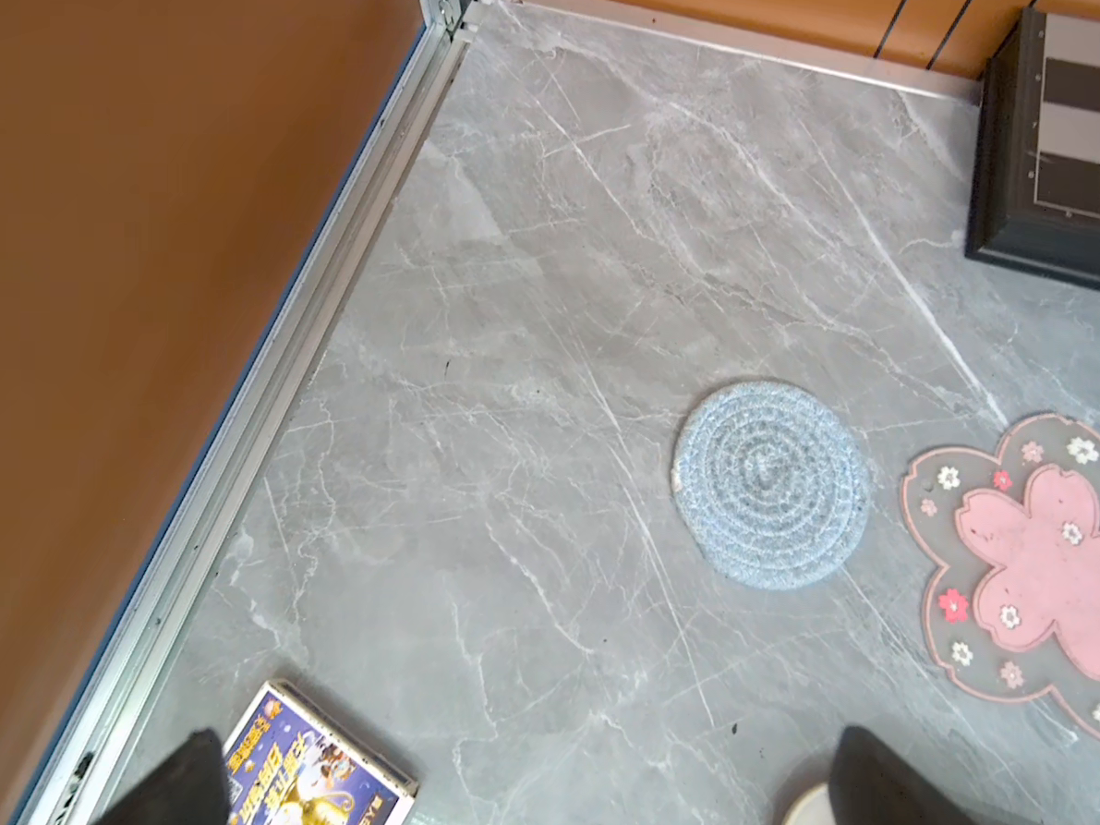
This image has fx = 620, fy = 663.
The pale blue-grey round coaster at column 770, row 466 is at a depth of 0.341 m.
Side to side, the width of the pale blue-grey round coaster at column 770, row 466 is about 0.102 m.
